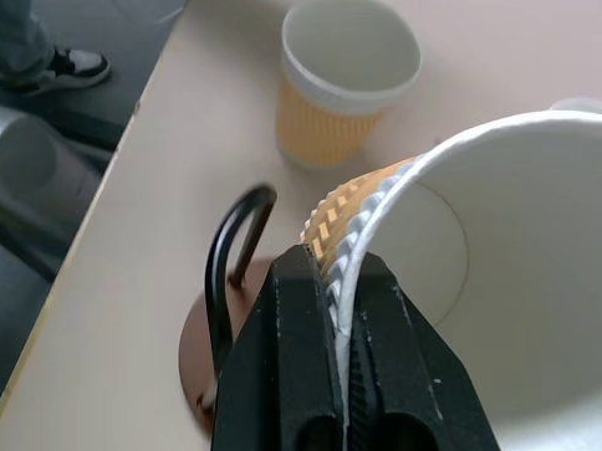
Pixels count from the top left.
Q: depth of the shoe
Reply in plain English. Not visible? Then just say "NOT_FOUND".
A: From where the picture was taken, the shoe is about 1118 mm away.
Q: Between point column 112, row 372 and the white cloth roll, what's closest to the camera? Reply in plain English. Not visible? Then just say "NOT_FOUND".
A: NOT_FOUND
Q: Camera-to-point column 282, row 276 range? Reply in plain English.
A: Point column 282, row 276 has a depth from the camera of 74 mm.
